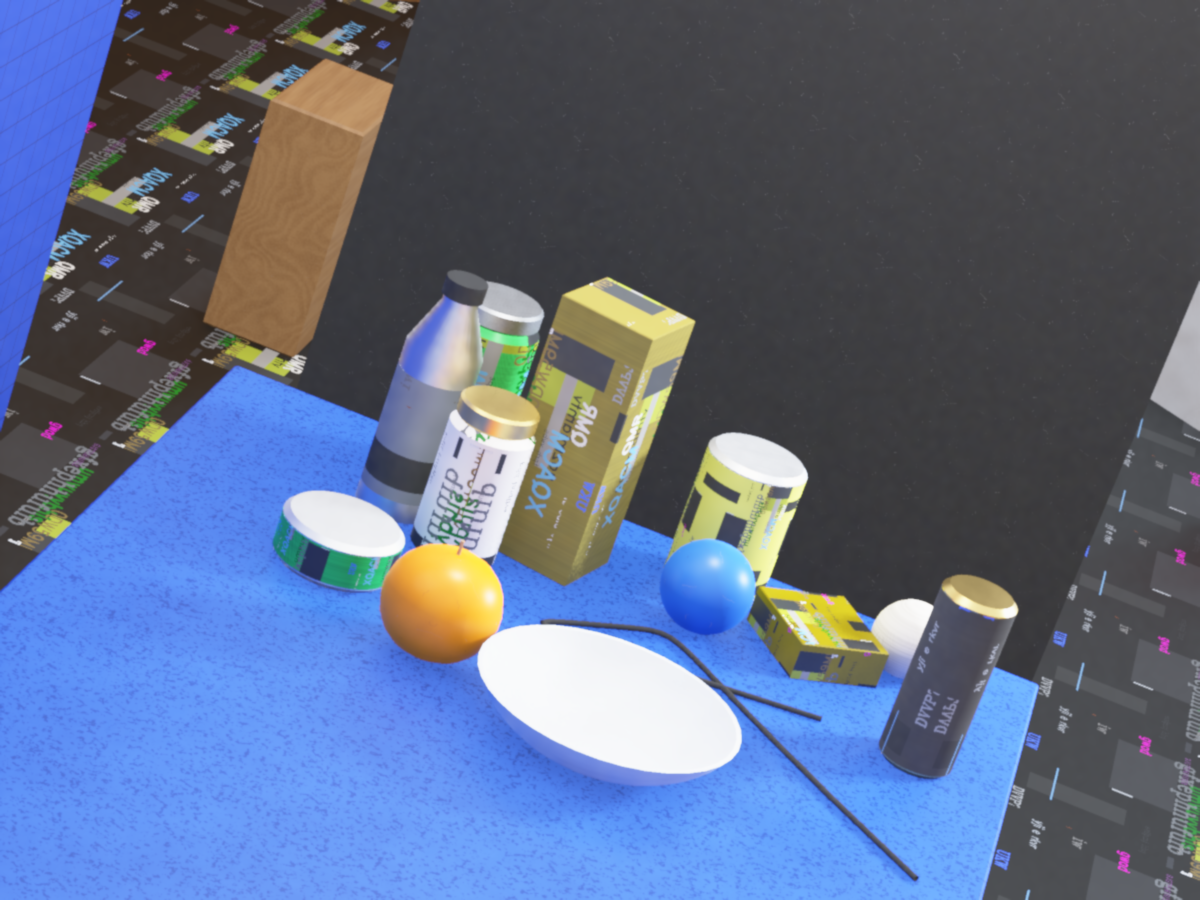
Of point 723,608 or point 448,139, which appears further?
point 448,139

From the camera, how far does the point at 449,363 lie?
2.466 m

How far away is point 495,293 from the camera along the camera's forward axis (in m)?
2.548

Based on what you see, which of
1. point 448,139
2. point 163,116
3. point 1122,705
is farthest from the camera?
point 163,116

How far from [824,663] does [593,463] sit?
0.214m

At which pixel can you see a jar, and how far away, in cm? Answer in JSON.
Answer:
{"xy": [477, 472], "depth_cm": 243.4}

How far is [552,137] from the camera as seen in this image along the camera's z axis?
2895 millimetres

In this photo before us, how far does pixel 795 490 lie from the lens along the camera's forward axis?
2.526m

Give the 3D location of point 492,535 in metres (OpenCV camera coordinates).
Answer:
(-0.074, 0.059, 2.462)

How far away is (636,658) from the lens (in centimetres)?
236.5

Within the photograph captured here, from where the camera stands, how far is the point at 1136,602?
5.413 metres

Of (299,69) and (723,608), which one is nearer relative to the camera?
(723,608)

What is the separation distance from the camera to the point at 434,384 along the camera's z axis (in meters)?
2.471

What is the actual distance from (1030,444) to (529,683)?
705 mm

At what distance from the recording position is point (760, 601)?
8.325 feet

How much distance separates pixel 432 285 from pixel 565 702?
0.702 metres

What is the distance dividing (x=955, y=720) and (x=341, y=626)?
0.415 metres

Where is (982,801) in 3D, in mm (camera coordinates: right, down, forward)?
(258, 237, 2411)
